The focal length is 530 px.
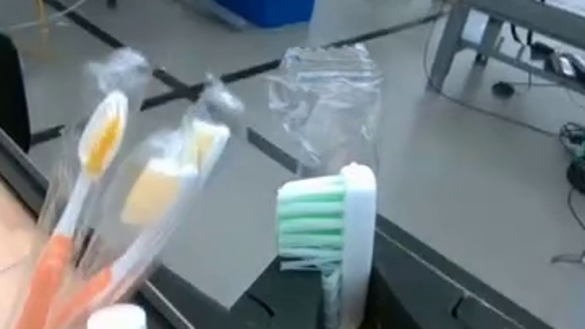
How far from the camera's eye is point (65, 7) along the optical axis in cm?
272.5

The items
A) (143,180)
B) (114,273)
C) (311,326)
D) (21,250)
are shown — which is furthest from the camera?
(21,250)

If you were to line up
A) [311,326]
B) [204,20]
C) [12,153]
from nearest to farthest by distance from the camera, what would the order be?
[311,326]
[12,153]
[204,20]

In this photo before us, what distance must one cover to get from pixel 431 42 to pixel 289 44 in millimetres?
911

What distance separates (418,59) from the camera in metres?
2.895

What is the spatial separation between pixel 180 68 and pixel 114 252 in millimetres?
2305

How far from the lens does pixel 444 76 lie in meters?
2.597

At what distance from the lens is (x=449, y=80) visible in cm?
273.2

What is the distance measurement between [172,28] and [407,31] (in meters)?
1.422

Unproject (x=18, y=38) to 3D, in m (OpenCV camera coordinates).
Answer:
(-1.276, -0.589, 2.396)

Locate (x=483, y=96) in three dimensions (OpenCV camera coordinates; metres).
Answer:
(0.957, -0.342, 2.630)

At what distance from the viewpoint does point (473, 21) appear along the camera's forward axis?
267.1 centimetres

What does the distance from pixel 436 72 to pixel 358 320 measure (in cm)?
263.9

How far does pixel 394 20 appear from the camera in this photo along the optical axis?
3.339m

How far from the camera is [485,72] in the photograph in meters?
2.875

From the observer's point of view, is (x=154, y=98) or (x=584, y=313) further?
(x=154, y=98)

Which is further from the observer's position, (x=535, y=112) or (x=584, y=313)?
(x=535, y=112)

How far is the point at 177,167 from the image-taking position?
16.3 cm

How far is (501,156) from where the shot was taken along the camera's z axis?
219.3 cm

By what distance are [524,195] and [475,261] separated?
0.490 meters

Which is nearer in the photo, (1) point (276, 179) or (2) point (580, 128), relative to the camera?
(1) point (276, 179)

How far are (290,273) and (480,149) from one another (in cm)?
226.7

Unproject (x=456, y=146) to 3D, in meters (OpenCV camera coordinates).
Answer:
(0.685, -0.076, 2.203)
